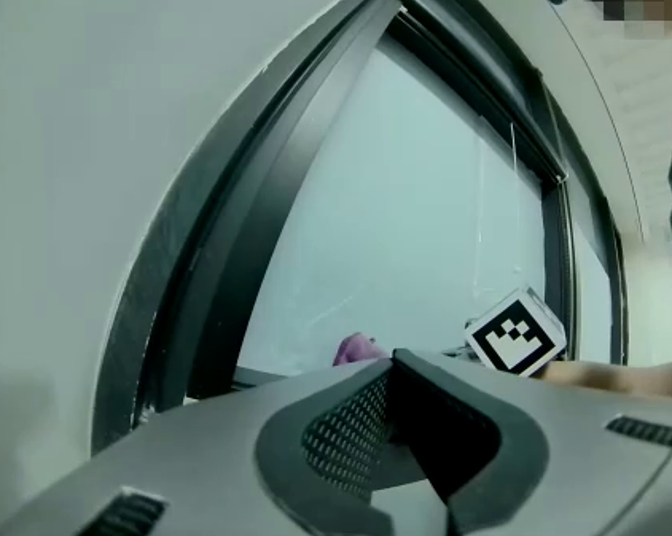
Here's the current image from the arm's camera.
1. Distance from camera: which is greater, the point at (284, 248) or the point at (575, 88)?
the point at (575, 88)
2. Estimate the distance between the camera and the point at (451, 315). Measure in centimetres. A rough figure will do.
40 cm
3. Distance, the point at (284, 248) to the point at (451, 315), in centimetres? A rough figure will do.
31 cm
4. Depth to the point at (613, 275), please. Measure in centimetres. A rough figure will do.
122 cm
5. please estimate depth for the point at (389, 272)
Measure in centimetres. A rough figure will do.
36 cm
